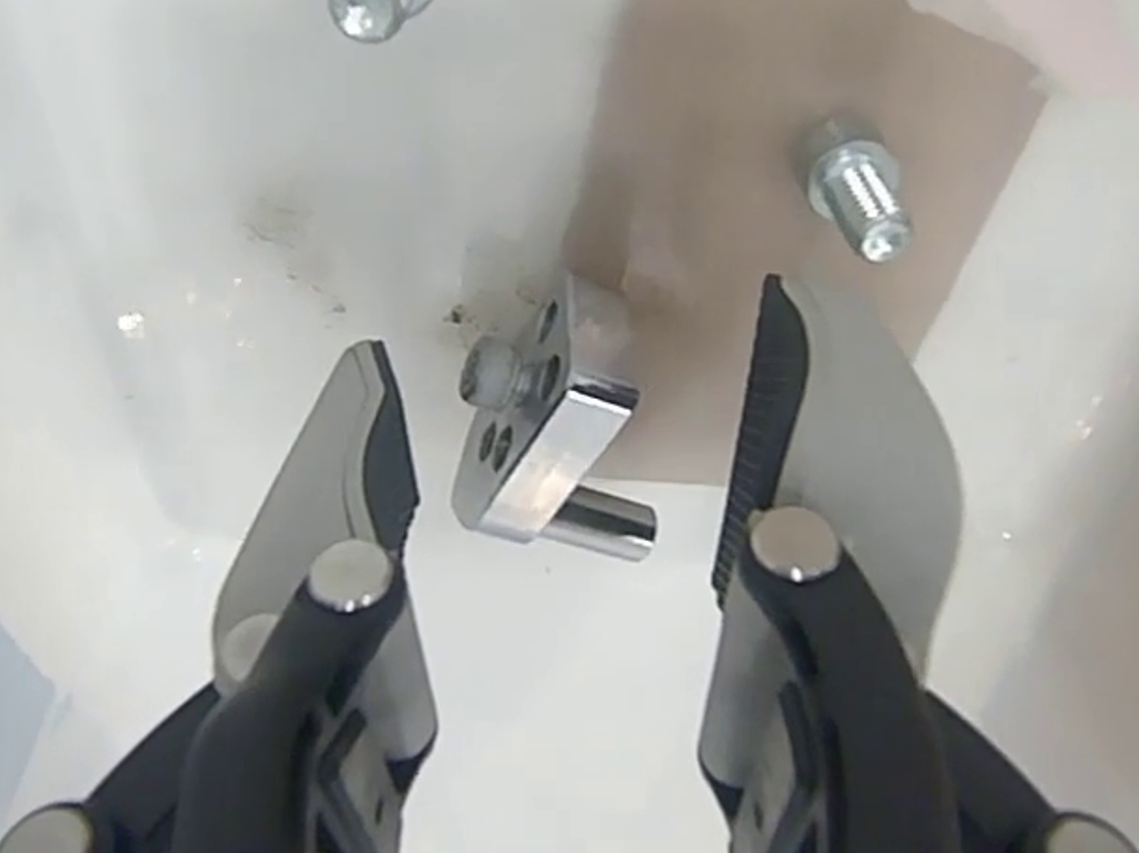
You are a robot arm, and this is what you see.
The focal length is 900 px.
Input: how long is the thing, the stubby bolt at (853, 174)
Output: about 2.0 centimeters
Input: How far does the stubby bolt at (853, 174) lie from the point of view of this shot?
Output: about 12.2 centimeters
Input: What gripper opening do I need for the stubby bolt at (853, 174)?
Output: about 1.2 centimeters
